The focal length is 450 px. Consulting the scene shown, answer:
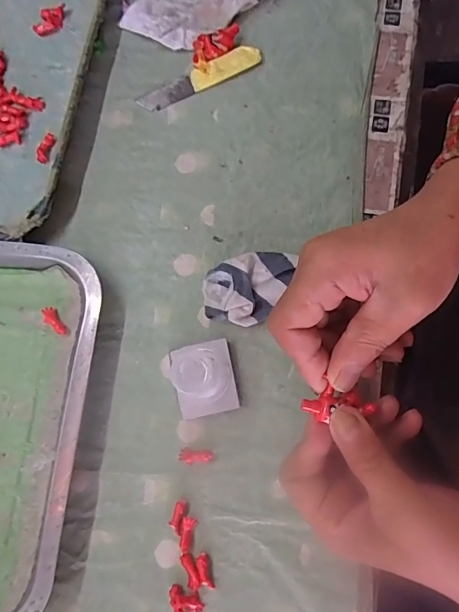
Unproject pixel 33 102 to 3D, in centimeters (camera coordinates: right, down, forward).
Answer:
(-15.4, -16.1, 38.4)

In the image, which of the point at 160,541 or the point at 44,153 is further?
the point at 44,153

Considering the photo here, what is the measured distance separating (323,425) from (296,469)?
3.2cm

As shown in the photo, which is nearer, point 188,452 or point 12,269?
point 188,452

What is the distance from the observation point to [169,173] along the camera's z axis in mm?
366

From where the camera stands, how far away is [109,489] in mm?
314

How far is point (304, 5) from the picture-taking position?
380mm

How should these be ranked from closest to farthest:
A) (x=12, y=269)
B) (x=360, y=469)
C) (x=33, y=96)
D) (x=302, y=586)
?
(x=360, y=469) < (x=302, y=586) < (x=12, y=269) < (x=33, y=96)

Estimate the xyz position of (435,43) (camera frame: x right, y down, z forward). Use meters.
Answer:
(0.544, -0.685, 1.159)

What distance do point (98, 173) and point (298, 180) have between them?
0.159m

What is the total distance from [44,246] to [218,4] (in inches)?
9.58

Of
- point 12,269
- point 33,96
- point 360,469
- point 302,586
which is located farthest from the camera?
point 33,96

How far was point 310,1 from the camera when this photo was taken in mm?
381

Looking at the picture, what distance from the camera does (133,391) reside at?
329 millimetres

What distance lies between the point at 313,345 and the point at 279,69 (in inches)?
9.78

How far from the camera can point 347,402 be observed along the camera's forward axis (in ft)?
0.843

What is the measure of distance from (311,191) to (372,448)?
0.199 m

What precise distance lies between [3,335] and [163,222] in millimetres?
145

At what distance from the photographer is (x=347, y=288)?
9.09 inches

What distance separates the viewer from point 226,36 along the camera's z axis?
36.9 cm

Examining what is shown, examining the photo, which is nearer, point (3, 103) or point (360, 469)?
point (360, 469)

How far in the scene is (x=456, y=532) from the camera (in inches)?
8.39

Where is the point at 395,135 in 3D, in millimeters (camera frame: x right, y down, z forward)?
(132, -133, 347)
